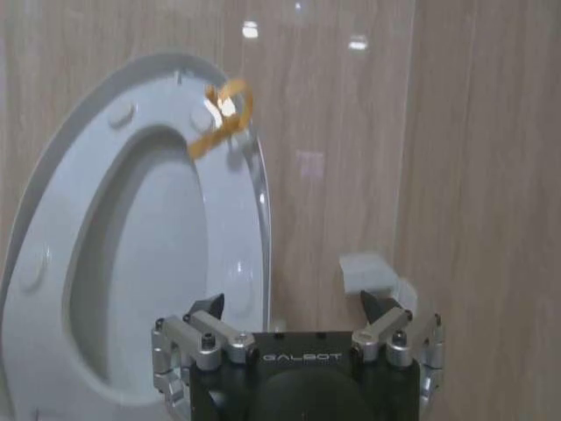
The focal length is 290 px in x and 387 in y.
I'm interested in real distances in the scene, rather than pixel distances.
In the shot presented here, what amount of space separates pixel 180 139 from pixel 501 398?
1.743 feet

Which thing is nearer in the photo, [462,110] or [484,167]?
[484,167]

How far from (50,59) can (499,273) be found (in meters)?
1.03

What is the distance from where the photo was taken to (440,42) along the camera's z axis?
0.57m

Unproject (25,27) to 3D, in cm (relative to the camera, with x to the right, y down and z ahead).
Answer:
(-65.4, -36.3, 72.7)

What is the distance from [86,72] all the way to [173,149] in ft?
1.52

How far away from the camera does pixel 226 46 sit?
717mm

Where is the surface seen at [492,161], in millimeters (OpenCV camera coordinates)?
(304, -59, 403)

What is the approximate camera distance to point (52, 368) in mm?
407

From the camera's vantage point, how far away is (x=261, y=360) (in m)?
0.13

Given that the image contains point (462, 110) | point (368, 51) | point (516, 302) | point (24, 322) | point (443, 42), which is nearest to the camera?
point (516, 302)

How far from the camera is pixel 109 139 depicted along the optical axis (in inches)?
17.68

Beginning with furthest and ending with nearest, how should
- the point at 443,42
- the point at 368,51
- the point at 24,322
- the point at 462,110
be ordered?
the point at 368,51 > the point at 443,42 > the point at 462,110 > the point at 24,322

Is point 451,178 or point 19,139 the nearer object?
point 451,178

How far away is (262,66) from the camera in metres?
0.72

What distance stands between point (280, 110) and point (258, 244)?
409 mm

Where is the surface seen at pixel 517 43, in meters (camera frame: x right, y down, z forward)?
(0.316, -0.173, 0.374)

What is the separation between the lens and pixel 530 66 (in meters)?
0.35

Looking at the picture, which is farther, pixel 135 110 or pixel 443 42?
pixel 443 42

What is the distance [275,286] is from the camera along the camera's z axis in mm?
766

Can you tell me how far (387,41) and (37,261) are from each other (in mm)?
788

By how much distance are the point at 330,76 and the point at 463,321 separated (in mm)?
505

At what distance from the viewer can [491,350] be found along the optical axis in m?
0.38
